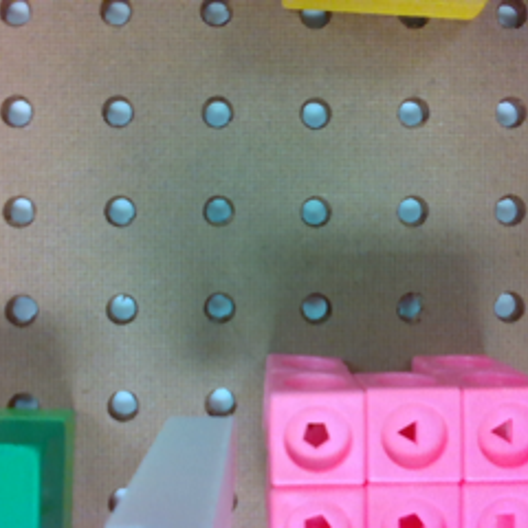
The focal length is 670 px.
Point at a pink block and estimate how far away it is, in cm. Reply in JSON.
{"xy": [414, 412], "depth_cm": 13.8}
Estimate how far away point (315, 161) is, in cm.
17.5
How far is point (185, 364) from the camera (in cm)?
17.6
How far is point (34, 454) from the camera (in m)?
0.146
